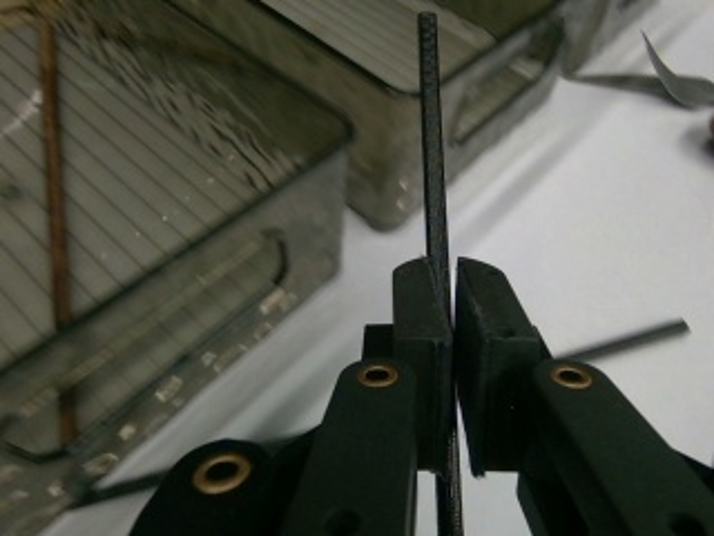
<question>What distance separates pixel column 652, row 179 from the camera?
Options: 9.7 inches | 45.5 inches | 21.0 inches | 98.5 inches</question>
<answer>9.7 inches</answer>
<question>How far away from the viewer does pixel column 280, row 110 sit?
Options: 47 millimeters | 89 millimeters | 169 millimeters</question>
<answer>169 millimeters</answer>
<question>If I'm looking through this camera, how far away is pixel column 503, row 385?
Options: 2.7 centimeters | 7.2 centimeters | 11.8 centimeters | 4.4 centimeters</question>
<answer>7.2 centimeters</answer>
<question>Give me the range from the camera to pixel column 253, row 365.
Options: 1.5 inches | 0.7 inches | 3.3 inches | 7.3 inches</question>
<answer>7.3 inches</answer>
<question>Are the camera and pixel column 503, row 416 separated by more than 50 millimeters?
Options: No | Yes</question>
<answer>Yes</answer>
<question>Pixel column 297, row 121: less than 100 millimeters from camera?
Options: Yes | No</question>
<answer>No</answer>
